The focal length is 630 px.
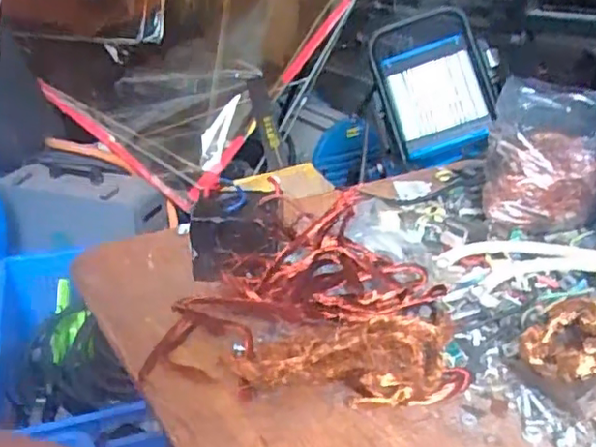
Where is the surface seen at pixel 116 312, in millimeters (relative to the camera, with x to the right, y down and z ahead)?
(-160, 78, 548)

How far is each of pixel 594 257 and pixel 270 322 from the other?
1.038 feet

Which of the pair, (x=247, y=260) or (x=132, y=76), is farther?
(x=132, y=76)

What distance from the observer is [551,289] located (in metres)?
0.572

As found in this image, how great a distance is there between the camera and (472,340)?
50.9 centimetres

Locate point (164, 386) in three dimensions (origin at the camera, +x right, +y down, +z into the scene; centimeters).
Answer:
(-10.1, 12.4, 47.3)

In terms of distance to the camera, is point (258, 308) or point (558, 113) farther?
point (558, 113)

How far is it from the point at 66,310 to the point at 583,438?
3.623 feet

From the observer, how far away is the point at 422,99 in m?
1.348

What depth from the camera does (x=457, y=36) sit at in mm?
1326

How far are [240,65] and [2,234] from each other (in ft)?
2.350

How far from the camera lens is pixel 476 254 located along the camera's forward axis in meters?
0.619

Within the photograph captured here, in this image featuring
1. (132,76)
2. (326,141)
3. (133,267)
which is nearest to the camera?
(133,267)

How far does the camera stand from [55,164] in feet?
5.367

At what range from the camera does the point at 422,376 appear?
0.448 meters

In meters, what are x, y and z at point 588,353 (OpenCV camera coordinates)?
(0.191, 0.086, 0.415)

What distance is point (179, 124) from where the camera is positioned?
1.646 m

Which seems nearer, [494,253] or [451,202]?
[494,253]

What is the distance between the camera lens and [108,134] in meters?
1.603

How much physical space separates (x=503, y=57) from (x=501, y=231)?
29.27 inches

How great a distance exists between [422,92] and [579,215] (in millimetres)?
736

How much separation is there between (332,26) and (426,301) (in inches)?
52.71

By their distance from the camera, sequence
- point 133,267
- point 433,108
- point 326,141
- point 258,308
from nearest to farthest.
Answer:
point 258,308 < point 133,267 < point 433,108 < point 326,141
